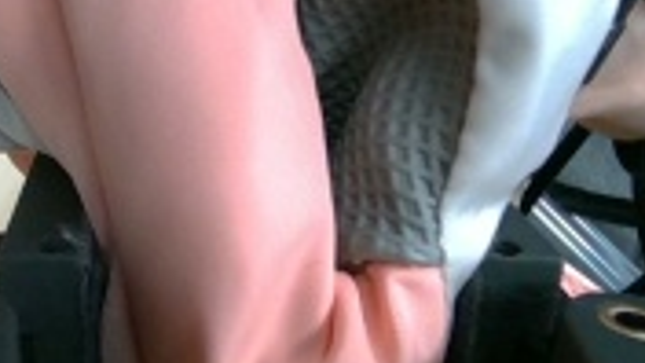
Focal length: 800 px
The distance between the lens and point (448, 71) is 3.0 inches.
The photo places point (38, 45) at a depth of 3.0 inches.
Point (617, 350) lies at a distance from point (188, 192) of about 1.5 inches.
